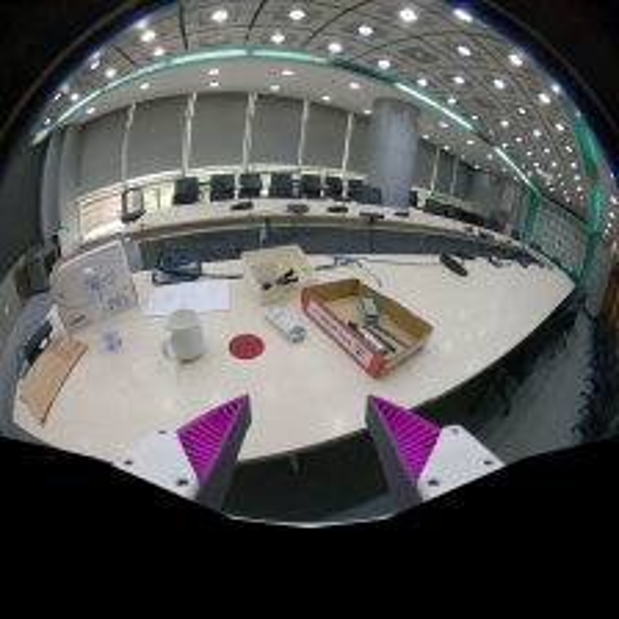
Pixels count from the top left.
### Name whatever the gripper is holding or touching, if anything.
Nothing; the jaws are open and empty

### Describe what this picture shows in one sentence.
A fisheye view of a large conference room shows a gripper with purple-lined jaws in front of a light-coloured table holding a mug, a clear bottle, a red disc, papers and several boxes.

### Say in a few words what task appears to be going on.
Tabletop object manipulation, possibly moving the mug

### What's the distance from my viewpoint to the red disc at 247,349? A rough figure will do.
579 millimetres

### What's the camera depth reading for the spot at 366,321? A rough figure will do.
717 millimetres

